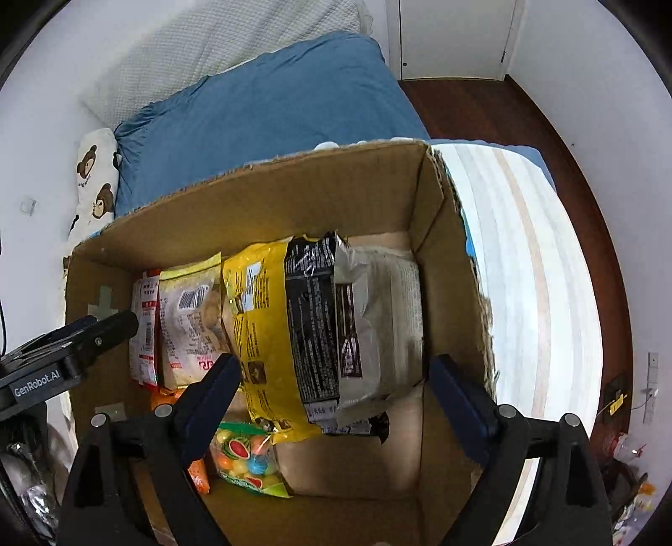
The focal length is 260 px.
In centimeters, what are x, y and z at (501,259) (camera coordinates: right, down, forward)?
(14.7, -2.2, 19.8)

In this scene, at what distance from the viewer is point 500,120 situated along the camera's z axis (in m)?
0.921

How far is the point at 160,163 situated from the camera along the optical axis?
0.710 m

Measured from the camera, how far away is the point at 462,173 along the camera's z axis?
0.725ft

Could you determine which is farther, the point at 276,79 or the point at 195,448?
the point at 276,79

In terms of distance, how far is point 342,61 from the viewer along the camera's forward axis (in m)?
0.553

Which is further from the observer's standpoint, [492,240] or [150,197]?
[150,197]

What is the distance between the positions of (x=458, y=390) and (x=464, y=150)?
25.2 cm

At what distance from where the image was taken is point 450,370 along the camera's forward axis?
3.74 inches

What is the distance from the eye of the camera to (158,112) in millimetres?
799

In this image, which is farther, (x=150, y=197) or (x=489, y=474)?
(x=150, y=197)

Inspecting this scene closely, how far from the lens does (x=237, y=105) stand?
65.3 centimetres

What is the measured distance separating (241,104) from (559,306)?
927 mm

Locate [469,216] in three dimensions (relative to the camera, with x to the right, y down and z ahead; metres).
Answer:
(0.122, -0.062, 0.210)

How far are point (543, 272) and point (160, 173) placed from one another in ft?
3.384

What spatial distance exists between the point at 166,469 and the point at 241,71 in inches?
44.49

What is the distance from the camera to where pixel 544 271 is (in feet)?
0.613
